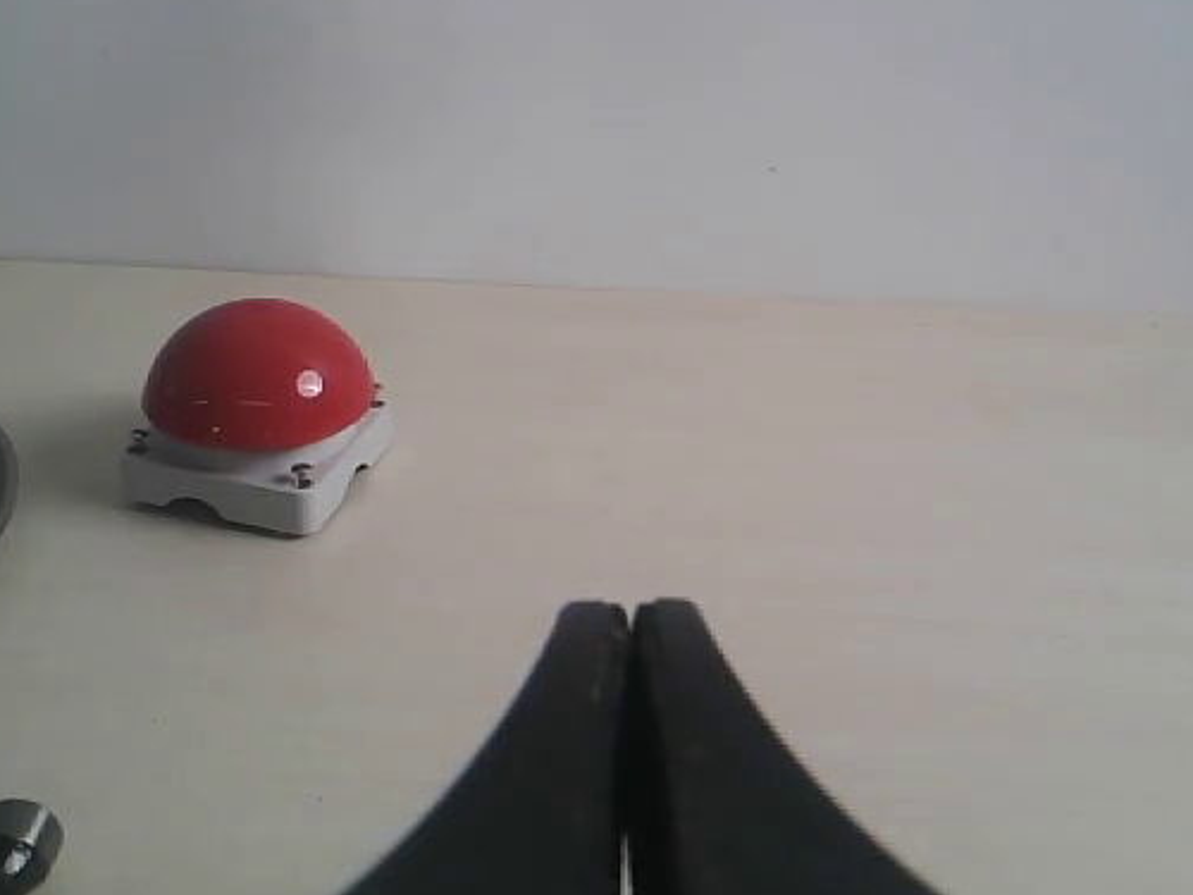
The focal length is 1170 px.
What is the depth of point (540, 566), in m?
0.460
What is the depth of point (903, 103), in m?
0.640
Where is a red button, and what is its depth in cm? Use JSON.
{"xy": [258, 371], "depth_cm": 45.7}
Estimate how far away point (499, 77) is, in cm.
63.5
